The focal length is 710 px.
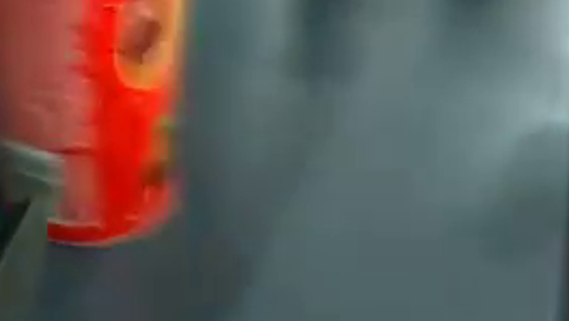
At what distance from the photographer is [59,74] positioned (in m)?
0.211

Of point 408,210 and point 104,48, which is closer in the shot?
point 104,48

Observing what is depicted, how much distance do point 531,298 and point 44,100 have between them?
0.202 meters

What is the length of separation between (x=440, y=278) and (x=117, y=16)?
163mm

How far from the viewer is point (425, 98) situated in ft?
1.259

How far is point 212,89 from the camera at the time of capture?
35.8 centimetres

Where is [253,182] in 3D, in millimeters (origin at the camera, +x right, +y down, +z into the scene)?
(-14, 10, 310)

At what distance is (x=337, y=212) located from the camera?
0.304 metres

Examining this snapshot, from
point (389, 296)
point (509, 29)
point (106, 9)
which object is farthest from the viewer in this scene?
point (509, 29)

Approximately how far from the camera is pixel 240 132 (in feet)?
1.098

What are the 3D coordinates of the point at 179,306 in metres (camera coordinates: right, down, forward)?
(-0.039, 0.054, 0.250)

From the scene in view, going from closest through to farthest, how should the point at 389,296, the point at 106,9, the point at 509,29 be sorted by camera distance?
the point at 106,9 < the point at 389,296 < the point at 509,29

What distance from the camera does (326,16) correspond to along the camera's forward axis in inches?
16.83

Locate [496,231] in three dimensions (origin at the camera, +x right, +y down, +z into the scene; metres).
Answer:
(0.094, 0.033, 0.312)

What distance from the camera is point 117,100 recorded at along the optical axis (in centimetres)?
22.4

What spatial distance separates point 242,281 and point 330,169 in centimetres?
8.3

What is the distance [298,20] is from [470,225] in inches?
6.65

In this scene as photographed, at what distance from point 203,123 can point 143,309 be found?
0.376 feet

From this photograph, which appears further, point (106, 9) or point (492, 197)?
point (492, 197)

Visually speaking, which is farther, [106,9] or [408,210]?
[408,210]

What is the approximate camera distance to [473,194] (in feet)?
1.080

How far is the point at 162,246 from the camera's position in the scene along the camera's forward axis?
0.271 m

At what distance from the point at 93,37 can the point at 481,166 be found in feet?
0.689
